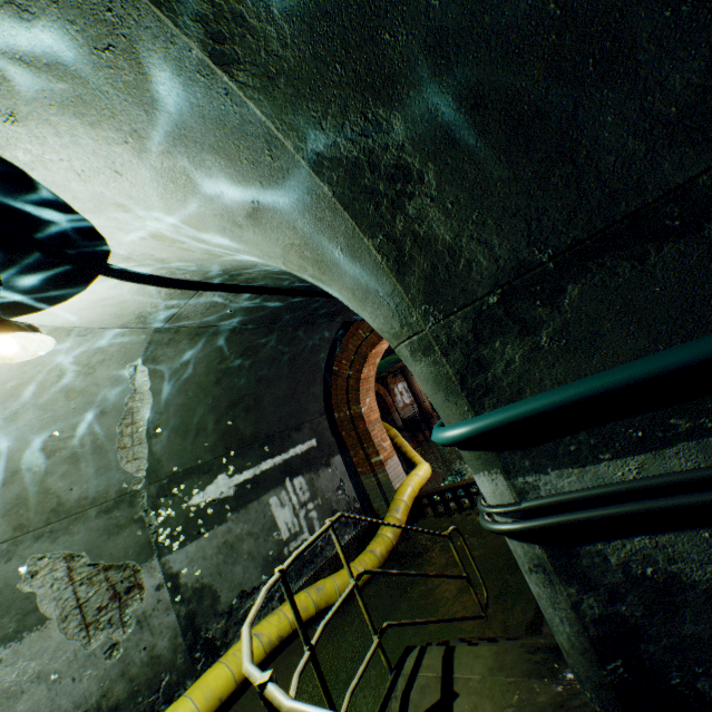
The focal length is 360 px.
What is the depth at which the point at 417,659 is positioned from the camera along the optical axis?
9.37 feet

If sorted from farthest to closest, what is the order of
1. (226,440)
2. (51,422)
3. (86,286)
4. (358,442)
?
(358,442), (226,440), (51,422), (86,286)

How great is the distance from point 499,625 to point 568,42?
504 cm

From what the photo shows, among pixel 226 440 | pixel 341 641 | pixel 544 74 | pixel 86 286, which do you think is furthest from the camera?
pixel 226 440

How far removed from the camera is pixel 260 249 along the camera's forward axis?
90.3 inches

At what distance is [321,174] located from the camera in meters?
1.78

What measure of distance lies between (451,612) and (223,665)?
9.81ft

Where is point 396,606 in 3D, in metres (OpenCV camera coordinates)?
(0.62, 3.88, 5.52)

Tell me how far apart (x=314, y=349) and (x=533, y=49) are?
6.39 metres

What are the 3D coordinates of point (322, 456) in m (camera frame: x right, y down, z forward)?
(-0.73, 2.17, 7.74)

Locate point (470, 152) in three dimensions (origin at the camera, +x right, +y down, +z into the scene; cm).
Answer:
(51, -90, 157)

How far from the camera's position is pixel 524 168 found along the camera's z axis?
1.54 meters

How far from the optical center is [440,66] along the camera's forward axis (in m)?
1.42

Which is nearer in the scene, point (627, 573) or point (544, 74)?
point (544, 74)

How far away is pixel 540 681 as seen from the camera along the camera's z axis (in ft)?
7.29

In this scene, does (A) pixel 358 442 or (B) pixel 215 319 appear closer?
(B) pixel 215 319

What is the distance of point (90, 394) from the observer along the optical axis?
4104 mm

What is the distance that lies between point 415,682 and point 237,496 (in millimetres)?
4016

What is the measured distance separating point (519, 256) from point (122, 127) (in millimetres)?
1977

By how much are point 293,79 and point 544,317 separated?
155 centimetres

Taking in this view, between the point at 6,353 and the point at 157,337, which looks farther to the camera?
the point at 157,337

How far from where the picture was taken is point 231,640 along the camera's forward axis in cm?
494

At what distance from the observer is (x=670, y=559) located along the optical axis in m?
1.64
